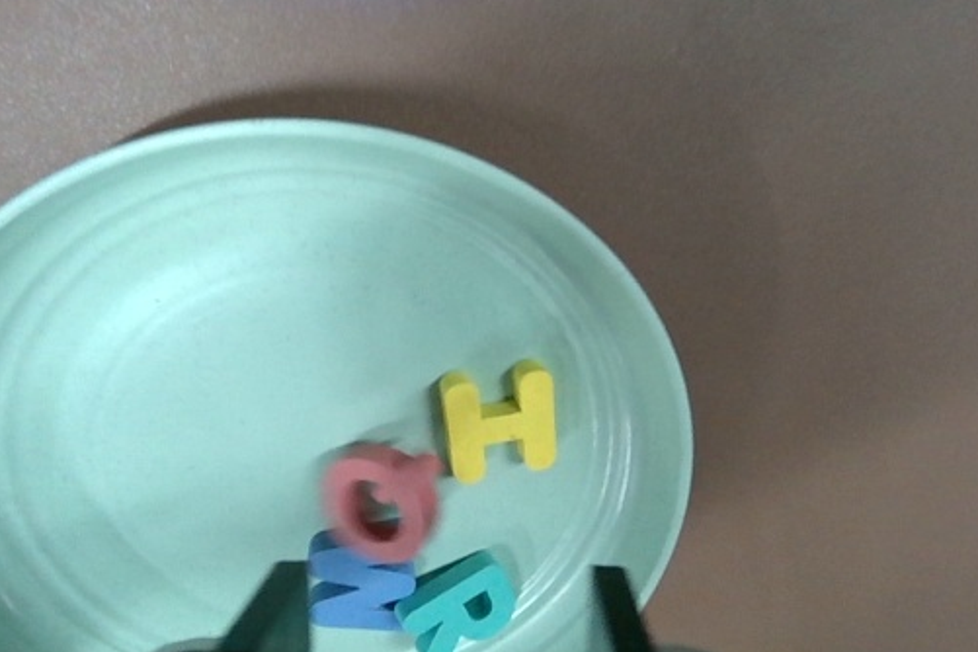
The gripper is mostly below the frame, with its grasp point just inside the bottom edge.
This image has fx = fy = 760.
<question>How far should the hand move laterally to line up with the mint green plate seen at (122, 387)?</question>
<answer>Left by 8.7 centimeters</answer>
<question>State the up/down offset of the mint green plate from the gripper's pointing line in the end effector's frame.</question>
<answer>Up by 4.7 centimeters</answer>
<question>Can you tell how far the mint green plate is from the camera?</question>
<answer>19.5 centimeters</answer>
